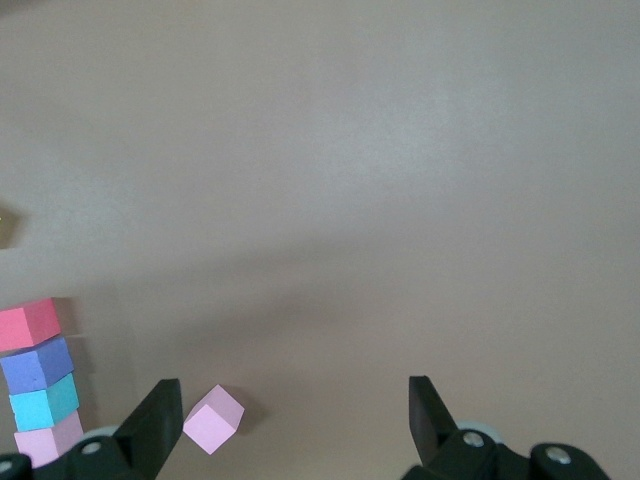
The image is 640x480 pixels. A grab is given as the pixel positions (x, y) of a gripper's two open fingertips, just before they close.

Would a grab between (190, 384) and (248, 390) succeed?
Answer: No

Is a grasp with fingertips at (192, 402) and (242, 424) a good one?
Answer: Yes

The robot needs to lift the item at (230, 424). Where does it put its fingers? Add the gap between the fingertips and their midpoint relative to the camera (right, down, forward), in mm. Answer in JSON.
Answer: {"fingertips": [[188, 411], [244, 420]], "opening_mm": 90, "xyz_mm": [-166, 273, 602]}

